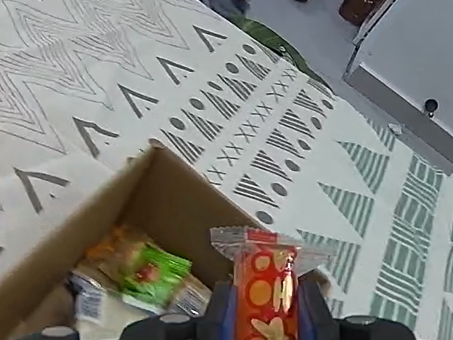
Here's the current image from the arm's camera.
(1) If you faced the camera, which of your ears, right or left, would be farther from the green packet at <154, 276>? Format: JSON
Solution: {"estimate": "left"}
(2) To look directly at the cardboard box at <158, 194>, should a person sharing the camera's viewpoint turn right or left? Format: JSON
Solution: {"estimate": "left"}
